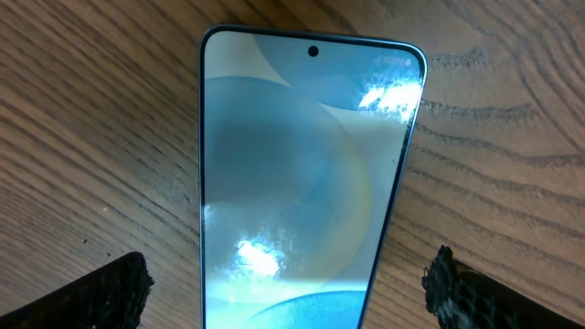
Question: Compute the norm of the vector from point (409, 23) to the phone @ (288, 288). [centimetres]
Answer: I get 11.4 centimetres.

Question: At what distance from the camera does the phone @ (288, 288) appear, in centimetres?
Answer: Around 13.0 centimetres.

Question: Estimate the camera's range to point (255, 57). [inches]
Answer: I'd say 3.8 inches.

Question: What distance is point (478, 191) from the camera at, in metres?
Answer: Depth: 0.121 metres.

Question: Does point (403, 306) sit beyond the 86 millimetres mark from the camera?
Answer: Yes

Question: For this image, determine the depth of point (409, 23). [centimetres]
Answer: 10.0 centimetres or so.

